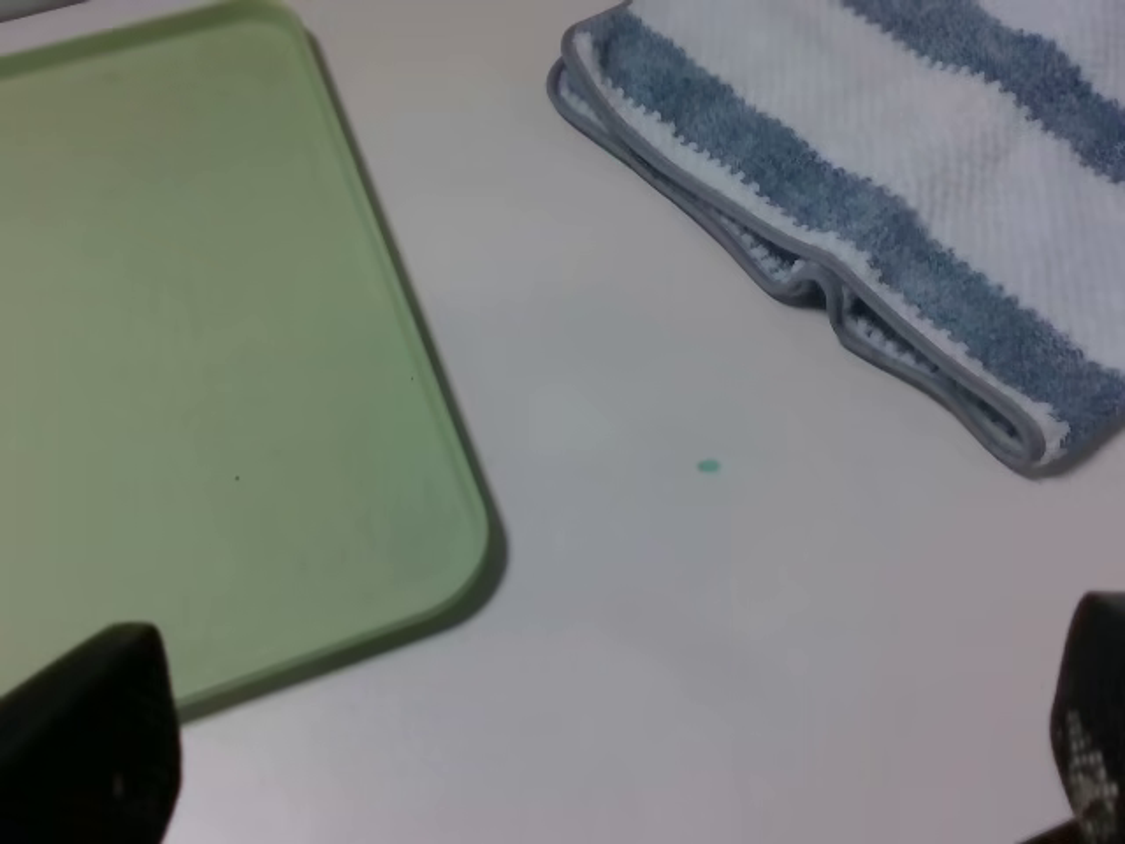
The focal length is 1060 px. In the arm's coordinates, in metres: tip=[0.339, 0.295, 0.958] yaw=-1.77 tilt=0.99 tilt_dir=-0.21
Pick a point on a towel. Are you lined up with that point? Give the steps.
Towel: at (904, 162)
Going straight down, the gripper lands: below the picture
Gap right in the picture ~ 0.145 m
Gap up in the picture ~ 0.308 m
Picture right, in the arm's axes = (cos(yaw), sin(yaw)) = (cos(-1.77), sin(-1.77)) = (-0.198, -0.980)
Picture up, in the arm's axes = (-sin(yaw), cos(yaw)) = (0.980, -0.198)
Move = gap right * picture right + gap up * picture up = 0.145 * (-0.198, -0.980) + 0.308 * (0.980, -0.198) = (0.273, -0.203) m
New position = tip + move = (0.339, 0.295) + (0.273, -0.203) = (0.612, 0.092) m
Length of the move = sqrt(0.273**2 + (-0.203)**2) = 0.340 m
Lined up (within 0.02 m)? 0.340 >= 0.02, so no
